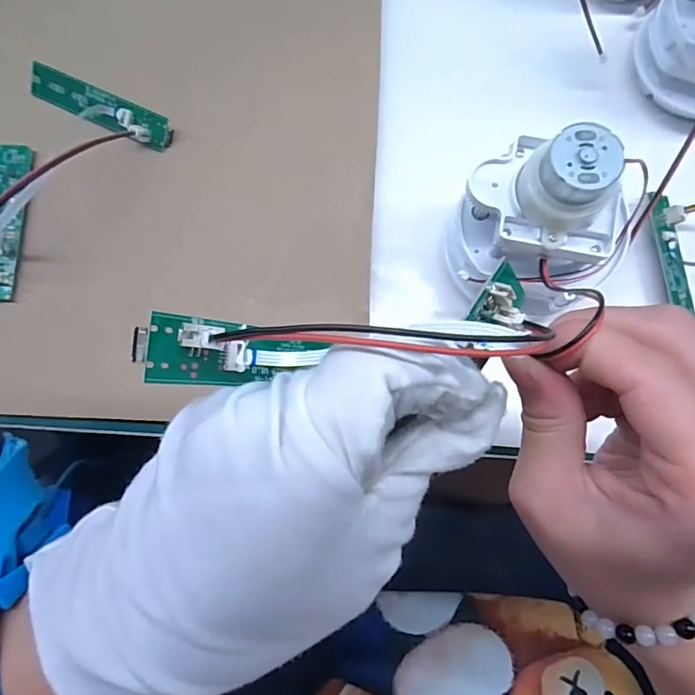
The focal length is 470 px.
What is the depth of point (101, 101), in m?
0.24
